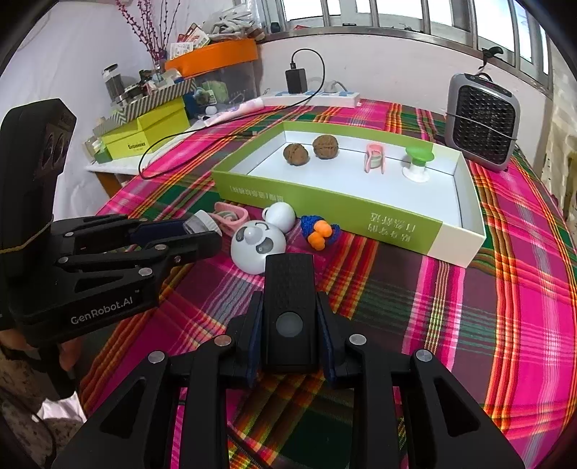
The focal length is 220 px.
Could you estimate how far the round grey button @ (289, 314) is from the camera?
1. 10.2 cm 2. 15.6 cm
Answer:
1. 10.2 cm
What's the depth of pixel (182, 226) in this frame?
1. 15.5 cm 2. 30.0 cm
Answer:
1. 15.5 cm
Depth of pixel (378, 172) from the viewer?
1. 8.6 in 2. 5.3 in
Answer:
1. 8.6 in
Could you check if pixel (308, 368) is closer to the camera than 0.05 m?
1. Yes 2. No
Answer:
2. No
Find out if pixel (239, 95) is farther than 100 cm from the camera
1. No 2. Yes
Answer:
1. No
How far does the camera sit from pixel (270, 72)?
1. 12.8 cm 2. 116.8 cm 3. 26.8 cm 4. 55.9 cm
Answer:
4. 55.9 cm
